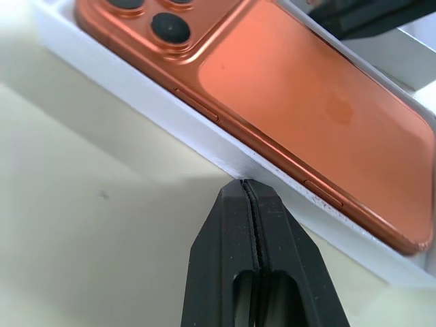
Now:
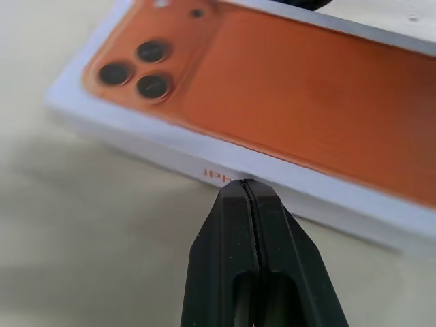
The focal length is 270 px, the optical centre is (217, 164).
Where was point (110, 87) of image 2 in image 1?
moved
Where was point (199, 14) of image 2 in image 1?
out of view
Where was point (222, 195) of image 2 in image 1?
on the gripper
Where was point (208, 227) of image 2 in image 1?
on the gripper
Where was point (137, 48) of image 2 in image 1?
out of view
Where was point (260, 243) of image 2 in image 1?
on the gripper
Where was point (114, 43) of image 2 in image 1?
out of view
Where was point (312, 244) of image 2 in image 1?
on the gripper
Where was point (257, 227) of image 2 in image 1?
on the gripper
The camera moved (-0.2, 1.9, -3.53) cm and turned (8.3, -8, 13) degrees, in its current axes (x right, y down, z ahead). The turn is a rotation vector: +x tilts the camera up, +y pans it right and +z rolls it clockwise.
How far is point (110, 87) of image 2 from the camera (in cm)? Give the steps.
Same point in image 1: it moved, so can't triangulate
Depth ≈ 10.2 cm
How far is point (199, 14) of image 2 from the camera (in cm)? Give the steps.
Same point in image 1: out of view, so can't triangulate
Depth ≈ 11.3 cm
